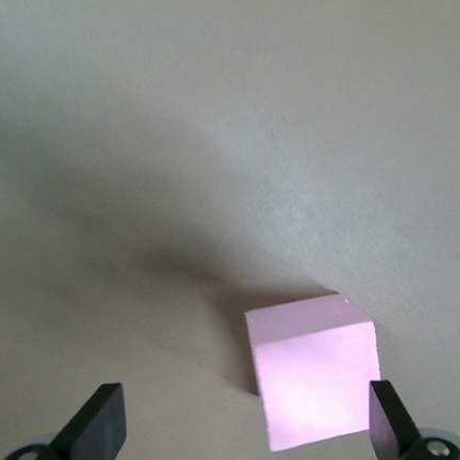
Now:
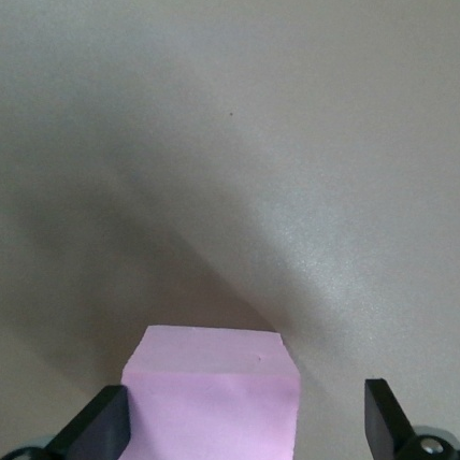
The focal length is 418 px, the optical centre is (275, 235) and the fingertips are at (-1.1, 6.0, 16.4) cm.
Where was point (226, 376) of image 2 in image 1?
[322, 333]
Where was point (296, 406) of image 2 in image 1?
[374, 341]
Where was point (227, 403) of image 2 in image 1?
[329, 351]
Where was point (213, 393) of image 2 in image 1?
[318, 346]
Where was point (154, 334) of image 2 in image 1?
[253, 317]
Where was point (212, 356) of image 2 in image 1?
[307, 320]
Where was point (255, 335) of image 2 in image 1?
[325, 300]
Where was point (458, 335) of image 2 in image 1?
out of view
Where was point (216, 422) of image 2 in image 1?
[325, 365]
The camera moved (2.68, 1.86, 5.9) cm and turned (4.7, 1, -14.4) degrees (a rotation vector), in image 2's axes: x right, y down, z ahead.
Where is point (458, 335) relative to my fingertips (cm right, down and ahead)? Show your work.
Same point in image 1: out of view, so can't triangulate
Depth by eye ≈ 21.5 cm
Right of the camera = (x - centre x) * depth / focal length = (458 - 275) * 21.5 / 418 = 9.4 cm
Down from the camera = (y - centre y) * depth / focal length = (335 - 235) * 21.5 / 418 = 5.1 cm
Offset = (right, down, depth) - fingertips = (9.4, 5.1, 21.5) - (-1.1, 6.0, 16.4) = (10.5, -0.9, 5.1) cm
Between the fingers? no
